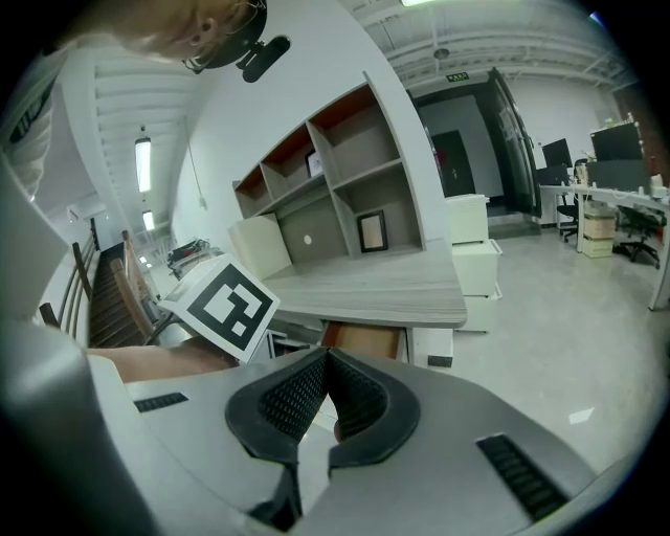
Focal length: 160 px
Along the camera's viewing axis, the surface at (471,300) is 27.8 inches out.
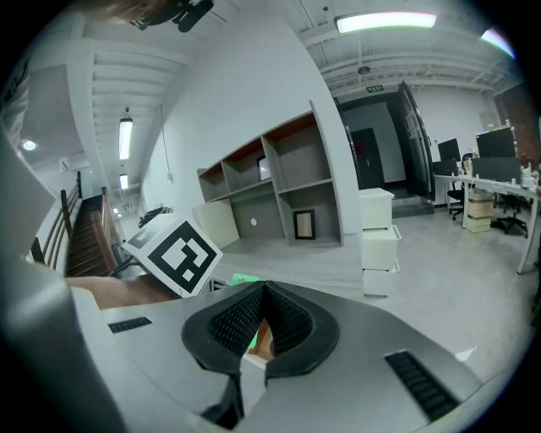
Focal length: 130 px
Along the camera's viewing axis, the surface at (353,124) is 89.4 inches out.
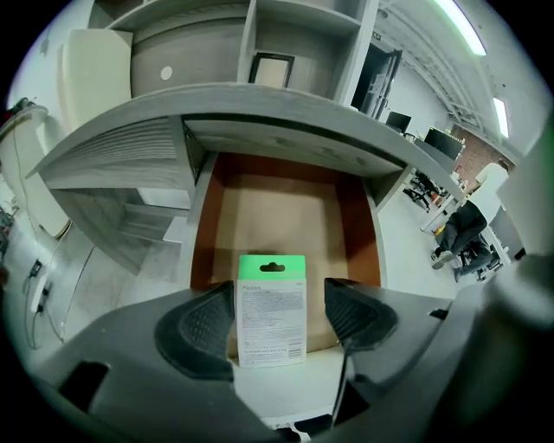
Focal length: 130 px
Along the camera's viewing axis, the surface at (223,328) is 2.6 inches out.
